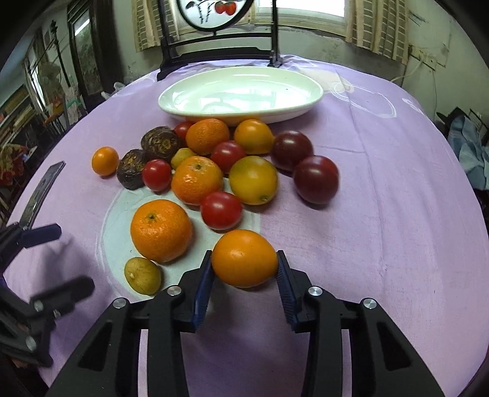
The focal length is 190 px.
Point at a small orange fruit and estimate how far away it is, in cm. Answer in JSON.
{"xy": [197, 177], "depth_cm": 14.0}
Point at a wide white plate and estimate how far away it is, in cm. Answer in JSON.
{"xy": [235, 94], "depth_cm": 28.1}
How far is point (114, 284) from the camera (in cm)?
11.7
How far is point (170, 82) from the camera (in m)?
0.371
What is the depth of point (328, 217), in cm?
14.5
